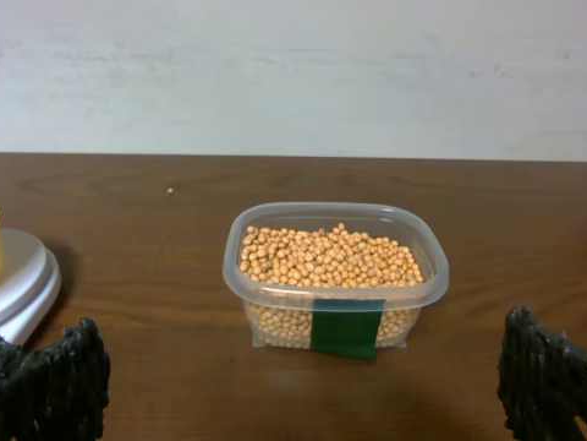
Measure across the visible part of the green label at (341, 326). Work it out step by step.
Real size ≈ 4.4 cm
Opposite edges: (312, 323), (376, 330)
Size in the image = √((376 − 312)² + (330 − 323)²) = 64 px
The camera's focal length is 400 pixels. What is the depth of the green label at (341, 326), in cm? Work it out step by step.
Distance from the camera = focal length × real size ÷ size in the image = 400 × 4.4 ÷ 64 = 27.5 cm
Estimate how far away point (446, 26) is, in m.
0.53
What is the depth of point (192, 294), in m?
0.35
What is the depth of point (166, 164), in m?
0.58
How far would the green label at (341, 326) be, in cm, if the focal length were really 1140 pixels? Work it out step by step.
Distance from the camera = focal length × real size ÷ size in the image = 1140 × 4.4 ÷ 64 = 78.4 cm
